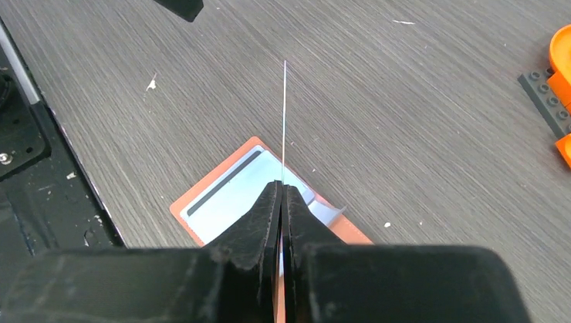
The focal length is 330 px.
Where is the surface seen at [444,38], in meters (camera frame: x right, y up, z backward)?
(0.180, 0.138, -0.370)

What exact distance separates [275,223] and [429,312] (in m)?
0.071

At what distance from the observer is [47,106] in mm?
353

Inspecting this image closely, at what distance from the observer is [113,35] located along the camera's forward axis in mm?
387

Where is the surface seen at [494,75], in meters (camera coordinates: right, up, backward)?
(0.222, 0.091, -0.348)

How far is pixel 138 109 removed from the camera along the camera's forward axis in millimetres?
345

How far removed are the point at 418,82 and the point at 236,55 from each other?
199mm

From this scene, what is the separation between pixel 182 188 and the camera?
1.013 feet

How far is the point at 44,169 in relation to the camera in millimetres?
319

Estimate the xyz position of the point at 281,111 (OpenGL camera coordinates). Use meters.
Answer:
(-0.004, 0.051, -0.338)

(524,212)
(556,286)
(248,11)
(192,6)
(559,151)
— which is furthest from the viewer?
(248,11)

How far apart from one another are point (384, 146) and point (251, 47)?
0.602 ft

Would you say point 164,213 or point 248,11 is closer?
point 164,213

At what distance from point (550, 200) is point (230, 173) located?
0.287 metres

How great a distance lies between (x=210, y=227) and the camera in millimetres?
281

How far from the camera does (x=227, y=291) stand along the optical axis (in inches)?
1.55

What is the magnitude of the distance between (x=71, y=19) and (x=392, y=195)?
42.3cm

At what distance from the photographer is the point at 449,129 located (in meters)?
0.324

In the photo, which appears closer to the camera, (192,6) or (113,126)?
(192,6)

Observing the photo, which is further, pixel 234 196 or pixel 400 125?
pixel 400 125

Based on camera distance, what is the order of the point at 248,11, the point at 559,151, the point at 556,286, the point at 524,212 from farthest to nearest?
the point at 248,11, the point at 559,151, the point at 524,212, the point at 556,286

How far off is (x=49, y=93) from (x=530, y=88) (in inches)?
19.82

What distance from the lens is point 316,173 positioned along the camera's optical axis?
1.019 feet
